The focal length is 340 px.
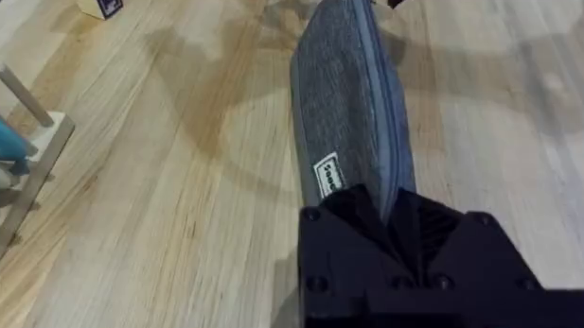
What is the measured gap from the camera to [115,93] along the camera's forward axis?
0.30 metres

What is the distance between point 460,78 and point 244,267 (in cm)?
27.8

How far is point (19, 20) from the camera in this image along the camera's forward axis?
0.34 metres

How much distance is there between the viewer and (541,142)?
30.9 centimetres

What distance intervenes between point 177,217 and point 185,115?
0.309ft

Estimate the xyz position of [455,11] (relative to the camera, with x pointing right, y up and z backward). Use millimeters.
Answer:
(193, 179, -408)

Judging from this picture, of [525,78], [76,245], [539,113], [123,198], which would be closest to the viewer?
[76,245]

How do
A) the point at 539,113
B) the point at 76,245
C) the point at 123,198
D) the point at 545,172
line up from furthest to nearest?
1. the point at 539,113
2. the point at 545,172
3. the point at 123,198
4. the point at 76,245

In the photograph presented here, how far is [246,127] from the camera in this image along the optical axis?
0.29 meters

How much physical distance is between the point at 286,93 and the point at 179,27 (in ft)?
0.45

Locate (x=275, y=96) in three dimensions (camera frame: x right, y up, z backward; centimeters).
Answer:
(-1.5, 6.1, -31.4)

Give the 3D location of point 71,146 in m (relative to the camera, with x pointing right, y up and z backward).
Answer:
(-0.173, 0.014, -0.271)

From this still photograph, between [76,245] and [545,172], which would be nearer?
[76,245]

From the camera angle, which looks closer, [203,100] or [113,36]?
[203,100]

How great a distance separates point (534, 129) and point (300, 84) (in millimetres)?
220

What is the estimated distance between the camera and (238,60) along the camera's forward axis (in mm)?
336

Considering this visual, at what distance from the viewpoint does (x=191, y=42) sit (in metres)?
0.34

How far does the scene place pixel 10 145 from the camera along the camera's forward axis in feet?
0.69

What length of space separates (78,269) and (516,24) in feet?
1.63

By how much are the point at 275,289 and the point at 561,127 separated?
30.2 cm

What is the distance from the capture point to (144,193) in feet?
0.83

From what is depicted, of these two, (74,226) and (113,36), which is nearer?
(74,226)

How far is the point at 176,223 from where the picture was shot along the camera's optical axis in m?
0.24
